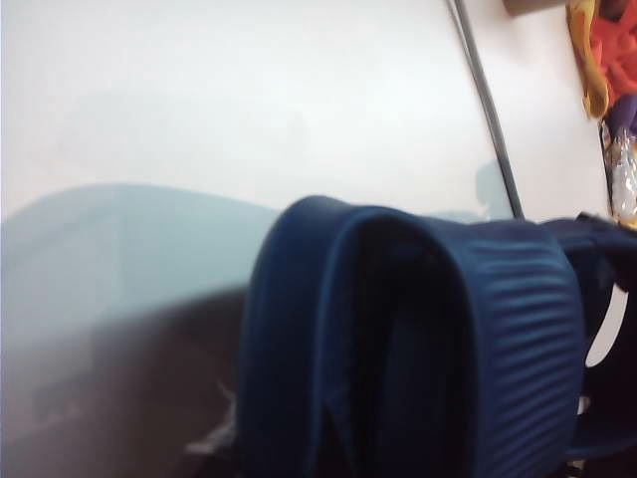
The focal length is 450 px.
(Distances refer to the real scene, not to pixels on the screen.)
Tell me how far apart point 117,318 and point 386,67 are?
0.685ft

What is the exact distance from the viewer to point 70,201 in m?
0.14

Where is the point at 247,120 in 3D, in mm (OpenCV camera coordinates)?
(-33, -50, 188)

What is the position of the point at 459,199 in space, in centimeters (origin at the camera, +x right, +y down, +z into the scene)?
(9.8, -3.0, 33.5)

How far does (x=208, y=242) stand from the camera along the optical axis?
170 millimetres

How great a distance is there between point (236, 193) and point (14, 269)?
8.0 centimetres

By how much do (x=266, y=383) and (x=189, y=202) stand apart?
0.10 metres

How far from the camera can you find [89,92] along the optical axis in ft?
0.46

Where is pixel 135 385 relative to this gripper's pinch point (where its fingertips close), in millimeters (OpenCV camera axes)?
(-52, 9, 51)

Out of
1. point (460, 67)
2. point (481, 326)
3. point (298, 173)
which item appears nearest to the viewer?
point (481, 326)

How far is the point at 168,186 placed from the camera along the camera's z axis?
160 millimetres

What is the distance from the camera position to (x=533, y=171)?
46.6cm

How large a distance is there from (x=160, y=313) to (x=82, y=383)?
3.1 centimetres

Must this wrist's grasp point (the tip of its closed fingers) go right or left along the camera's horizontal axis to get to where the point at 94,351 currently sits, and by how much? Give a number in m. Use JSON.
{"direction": "left", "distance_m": 0.061}

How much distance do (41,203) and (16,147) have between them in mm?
16

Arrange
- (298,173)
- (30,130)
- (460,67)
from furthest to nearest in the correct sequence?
(460,67)
(298,173)
(30,130)

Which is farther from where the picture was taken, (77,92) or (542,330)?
(77,92)

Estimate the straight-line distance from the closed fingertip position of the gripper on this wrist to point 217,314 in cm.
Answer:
8.3

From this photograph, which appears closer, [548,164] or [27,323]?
[27,323]

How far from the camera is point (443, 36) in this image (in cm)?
33.2

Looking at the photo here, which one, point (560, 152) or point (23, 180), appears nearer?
point (23, 180)

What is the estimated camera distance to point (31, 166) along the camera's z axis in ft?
0.42

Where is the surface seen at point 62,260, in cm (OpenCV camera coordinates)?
(-7.7, 0.6, 13.2)

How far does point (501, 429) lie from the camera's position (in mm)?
108

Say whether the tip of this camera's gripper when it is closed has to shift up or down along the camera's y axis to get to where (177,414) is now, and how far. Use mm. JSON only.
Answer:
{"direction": "down", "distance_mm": 22}

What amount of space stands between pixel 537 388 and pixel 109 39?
0.16m

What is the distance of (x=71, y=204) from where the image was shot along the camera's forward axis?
0.14 metres
